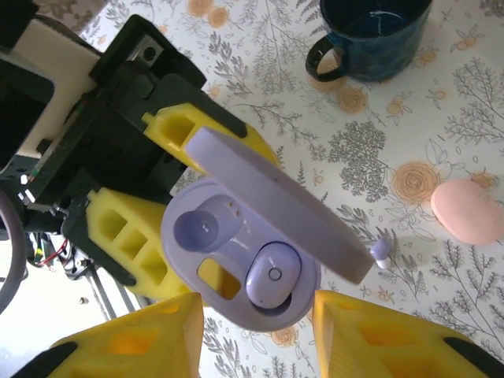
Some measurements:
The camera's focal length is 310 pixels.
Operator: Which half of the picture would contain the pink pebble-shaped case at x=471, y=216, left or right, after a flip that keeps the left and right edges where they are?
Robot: right
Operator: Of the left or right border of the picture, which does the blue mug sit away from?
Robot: left
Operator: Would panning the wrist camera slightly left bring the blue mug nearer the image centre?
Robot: no
